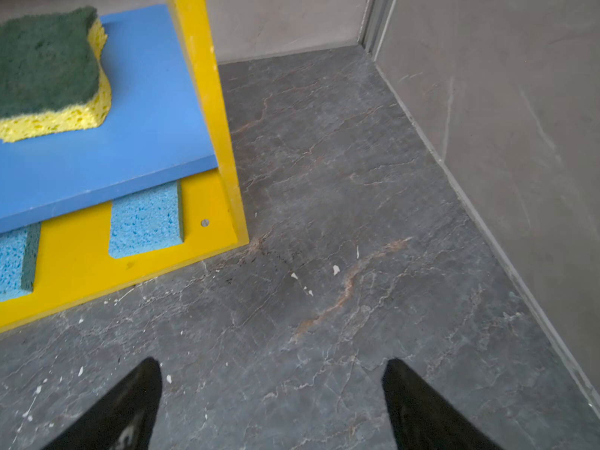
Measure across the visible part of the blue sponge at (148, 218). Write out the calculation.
Actual span ≈ 7.6 cm
Edge pixels: (110, 228), (181, 211)
Apparent span = sqrt((181 - 110)^2 + (228 - 211)^2) = 73 px
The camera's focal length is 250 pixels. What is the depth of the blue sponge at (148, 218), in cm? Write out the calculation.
Depth = focal length * actual span / apparent span = 250 * 7.6 / 73 = 26.0 cm
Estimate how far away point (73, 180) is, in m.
0.16
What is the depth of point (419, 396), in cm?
7.4
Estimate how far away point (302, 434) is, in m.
0.22
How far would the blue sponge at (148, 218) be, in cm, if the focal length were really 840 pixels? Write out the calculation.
Depth = focal length * actual span / apparent span = 840 * 7.6 / 73 = 87.5 cm
